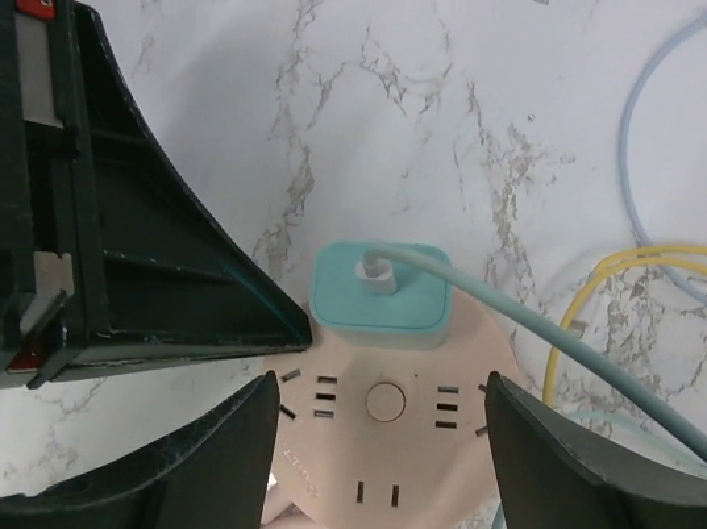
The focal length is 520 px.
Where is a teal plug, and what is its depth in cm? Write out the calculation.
Position in the image: (406, 319)
Edge pixels: (312, 287), (450, 305)
Size in the image = sqrt((450 - 312)**2 + (305 - 287)**2) = 139 px
Physical size ~ 4.2 cm
Distance from the camera = focal length * physical size / size in the image = 520 * 4.2 / 139 = 15.7 cm
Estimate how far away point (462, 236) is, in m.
0.227
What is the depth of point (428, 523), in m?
0.182
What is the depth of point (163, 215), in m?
0.159
